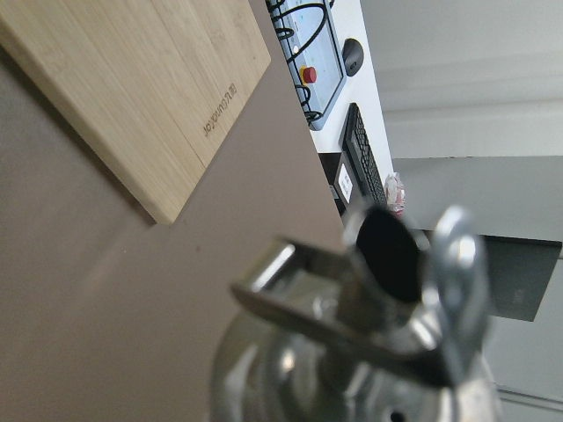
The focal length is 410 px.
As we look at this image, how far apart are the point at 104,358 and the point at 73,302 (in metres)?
0.05

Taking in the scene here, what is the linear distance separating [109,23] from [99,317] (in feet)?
0.67

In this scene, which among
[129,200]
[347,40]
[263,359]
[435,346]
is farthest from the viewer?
[347,40]

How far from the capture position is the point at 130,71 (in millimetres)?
286

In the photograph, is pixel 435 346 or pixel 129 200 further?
pixel 129 200

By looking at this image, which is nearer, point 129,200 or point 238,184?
point 129,200

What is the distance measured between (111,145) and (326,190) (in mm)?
435

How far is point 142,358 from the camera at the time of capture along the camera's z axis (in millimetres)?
327

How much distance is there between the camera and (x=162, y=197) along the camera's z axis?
31.9 cm

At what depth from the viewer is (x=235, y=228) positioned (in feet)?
1.44

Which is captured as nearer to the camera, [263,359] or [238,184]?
[263,359]

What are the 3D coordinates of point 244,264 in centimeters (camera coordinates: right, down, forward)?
(-4.2, 6.1, 45.6)

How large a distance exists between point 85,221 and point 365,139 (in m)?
0.95

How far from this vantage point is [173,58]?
323 mm

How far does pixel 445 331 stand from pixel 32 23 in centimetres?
28.2

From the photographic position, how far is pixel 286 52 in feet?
2.23

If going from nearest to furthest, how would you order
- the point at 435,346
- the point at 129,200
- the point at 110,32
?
1. the point at 435,346
2. the point at 110,32
3. the point at 129,200

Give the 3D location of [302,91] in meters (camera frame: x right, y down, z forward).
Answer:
(0.034, -0.204, 0.703)

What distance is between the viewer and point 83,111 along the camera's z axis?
10.06 inches

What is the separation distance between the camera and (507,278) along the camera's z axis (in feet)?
2.60

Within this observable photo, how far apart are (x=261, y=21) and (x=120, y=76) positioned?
23.9cm

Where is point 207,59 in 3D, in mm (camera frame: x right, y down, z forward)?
(-67, -133, 360)

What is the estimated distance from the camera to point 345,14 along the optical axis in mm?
999
